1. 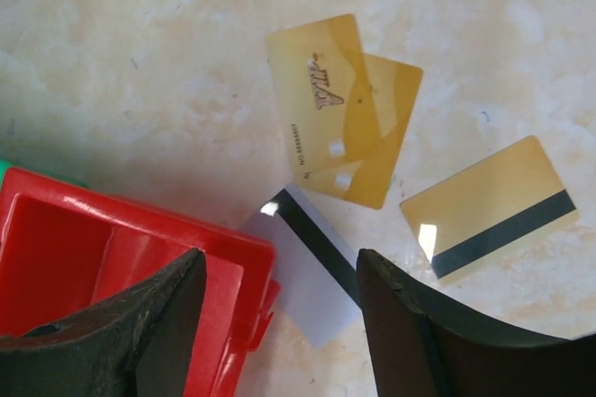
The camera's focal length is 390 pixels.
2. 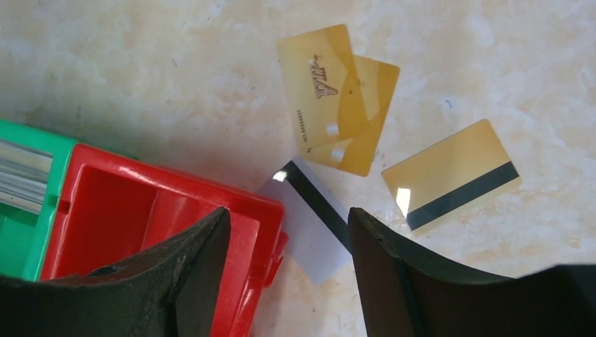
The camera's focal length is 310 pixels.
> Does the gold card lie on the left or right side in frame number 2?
right
